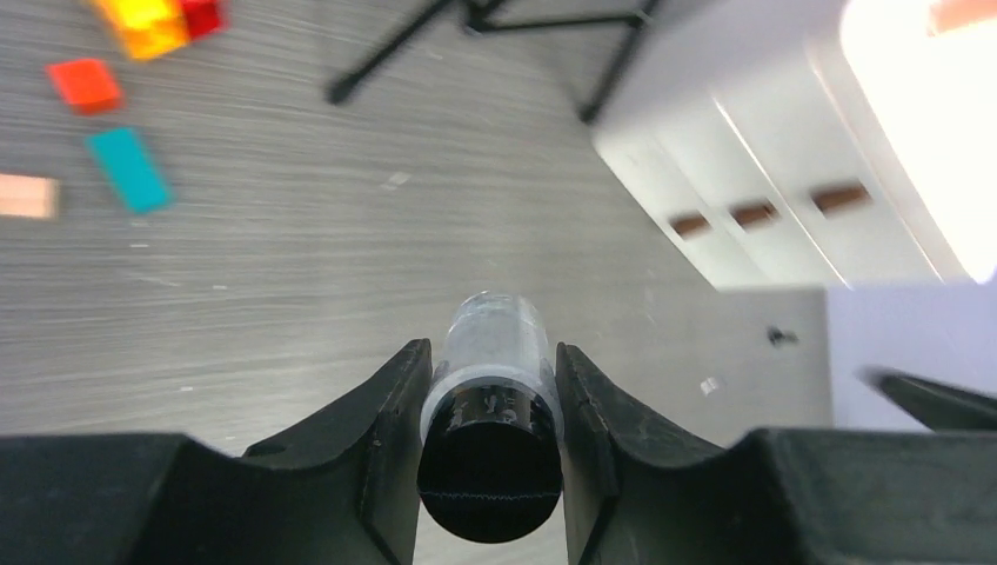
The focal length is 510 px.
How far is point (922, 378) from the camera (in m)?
0.22
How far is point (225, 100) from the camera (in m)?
0.37
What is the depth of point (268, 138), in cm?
38.2
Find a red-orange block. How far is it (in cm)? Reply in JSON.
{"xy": [81, 77], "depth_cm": 30.7}
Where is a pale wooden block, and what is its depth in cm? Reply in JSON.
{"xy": [29, 193], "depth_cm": 30.0}
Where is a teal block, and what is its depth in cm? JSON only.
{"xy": [115, 146], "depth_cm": 31.4}
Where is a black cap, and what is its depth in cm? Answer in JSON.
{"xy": [489, 465], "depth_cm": 9.9}
